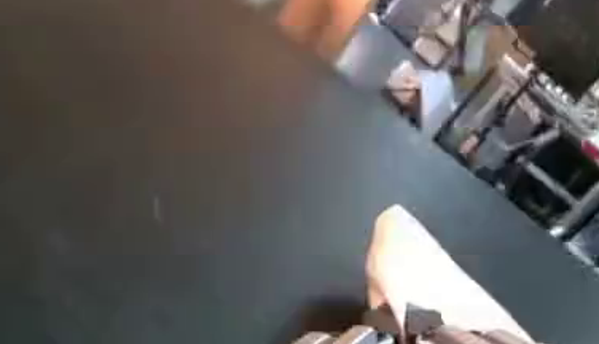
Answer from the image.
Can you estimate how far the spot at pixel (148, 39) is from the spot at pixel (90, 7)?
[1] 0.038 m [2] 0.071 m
1
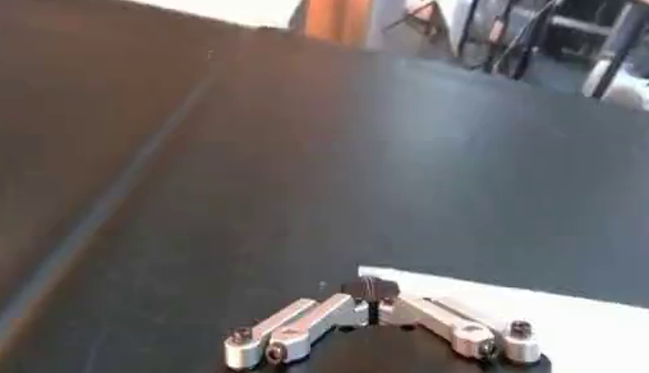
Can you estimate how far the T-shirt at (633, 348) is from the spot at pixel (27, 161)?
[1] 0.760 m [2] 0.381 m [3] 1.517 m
2
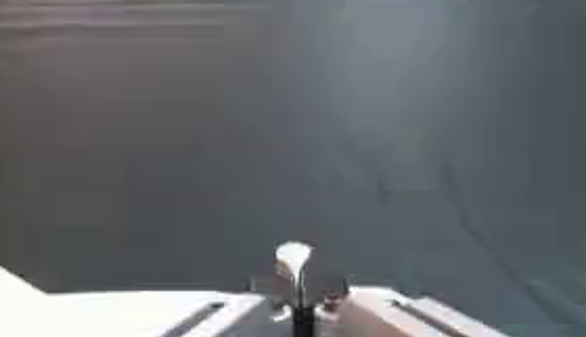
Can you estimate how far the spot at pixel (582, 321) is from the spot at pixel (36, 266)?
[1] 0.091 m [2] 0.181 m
2
